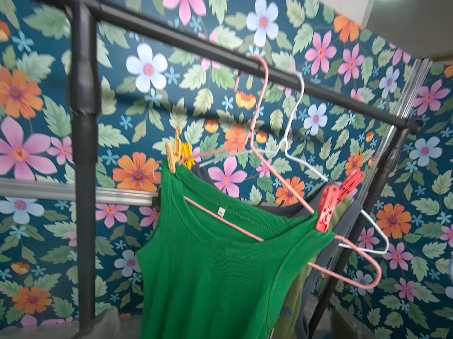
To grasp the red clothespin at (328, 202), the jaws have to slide right.
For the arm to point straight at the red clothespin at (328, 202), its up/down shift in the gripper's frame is 3.9 cm down.
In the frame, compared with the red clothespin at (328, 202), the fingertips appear lower.
